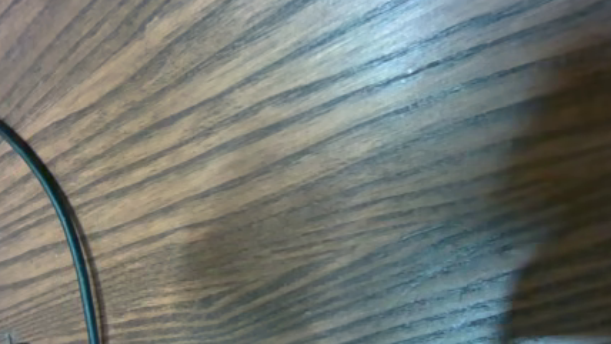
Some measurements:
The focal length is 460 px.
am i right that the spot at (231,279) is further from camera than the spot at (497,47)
yes
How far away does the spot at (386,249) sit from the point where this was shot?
11.1 cm
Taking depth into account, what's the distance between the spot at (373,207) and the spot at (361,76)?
3.0 cm
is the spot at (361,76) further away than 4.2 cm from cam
yes
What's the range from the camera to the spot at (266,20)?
10.7 cm
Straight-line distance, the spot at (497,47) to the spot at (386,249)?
4.9 cm
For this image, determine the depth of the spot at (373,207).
11.0 cm
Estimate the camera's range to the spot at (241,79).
11.3 cm
